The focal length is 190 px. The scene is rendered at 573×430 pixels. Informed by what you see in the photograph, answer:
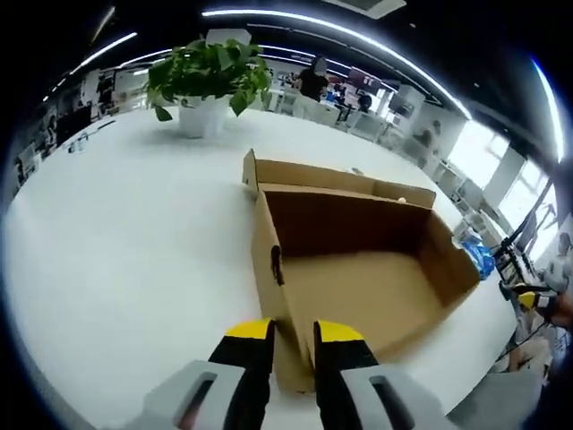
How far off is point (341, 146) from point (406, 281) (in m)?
0.597

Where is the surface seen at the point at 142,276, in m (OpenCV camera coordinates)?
(-0.169, 0.048, 0.155)

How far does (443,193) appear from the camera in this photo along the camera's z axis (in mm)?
771

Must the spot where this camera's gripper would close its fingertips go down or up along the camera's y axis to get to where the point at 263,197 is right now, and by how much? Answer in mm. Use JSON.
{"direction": "up", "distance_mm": 80}

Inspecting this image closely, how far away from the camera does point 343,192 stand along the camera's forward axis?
0.336 m

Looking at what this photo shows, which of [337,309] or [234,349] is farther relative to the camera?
[337,309]

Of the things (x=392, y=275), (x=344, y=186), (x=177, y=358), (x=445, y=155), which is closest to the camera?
(x=177, y=358)

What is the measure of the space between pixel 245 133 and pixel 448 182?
4.371 meters

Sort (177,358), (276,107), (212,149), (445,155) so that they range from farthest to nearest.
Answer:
(445,155) → (276,107) → (212,149) → (177,358)

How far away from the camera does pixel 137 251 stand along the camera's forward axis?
17.1cm

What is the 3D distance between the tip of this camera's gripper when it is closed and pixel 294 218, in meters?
0.087

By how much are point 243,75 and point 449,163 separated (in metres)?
4.720

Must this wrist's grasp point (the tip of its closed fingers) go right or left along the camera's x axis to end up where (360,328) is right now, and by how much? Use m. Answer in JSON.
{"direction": "right", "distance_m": 0.068}

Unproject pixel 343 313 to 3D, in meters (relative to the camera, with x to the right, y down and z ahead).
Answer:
(0.049, 0.081, 0.174)

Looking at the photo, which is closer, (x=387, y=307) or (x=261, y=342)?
(x=261, y=342)

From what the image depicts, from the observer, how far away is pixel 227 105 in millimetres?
399

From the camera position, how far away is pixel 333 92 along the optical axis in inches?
119.95

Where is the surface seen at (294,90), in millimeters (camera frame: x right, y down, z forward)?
(-11, -2132, 2218)

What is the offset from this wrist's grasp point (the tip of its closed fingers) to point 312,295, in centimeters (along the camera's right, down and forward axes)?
(2.0, 1.2, 5.8)

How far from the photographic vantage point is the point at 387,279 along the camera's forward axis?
21.9 cm

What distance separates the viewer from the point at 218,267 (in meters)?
0.196

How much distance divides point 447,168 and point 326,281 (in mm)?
4547

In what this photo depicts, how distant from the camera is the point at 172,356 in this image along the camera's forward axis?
0.114m

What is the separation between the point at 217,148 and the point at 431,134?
10.693 feet

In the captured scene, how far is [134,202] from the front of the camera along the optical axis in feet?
0.714

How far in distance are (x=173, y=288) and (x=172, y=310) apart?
1.00 inches

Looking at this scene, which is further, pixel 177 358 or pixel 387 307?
pixel 387 307
